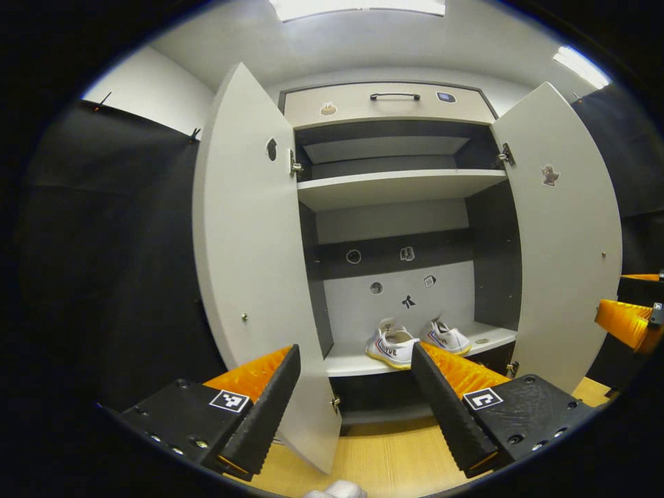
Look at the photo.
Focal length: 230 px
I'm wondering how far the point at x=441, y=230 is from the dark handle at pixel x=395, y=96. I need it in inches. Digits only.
18.3
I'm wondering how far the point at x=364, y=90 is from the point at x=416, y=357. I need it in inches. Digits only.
22.0
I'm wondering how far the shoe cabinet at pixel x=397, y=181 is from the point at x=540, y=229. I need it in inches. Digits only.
12.5
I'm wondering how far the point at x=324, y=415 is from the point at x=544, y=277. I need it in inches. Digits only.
20.5
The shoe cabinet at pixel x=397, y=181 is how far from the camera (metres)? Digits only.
0.418
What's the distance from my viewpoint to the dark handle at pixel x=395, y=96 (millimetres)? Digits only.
370
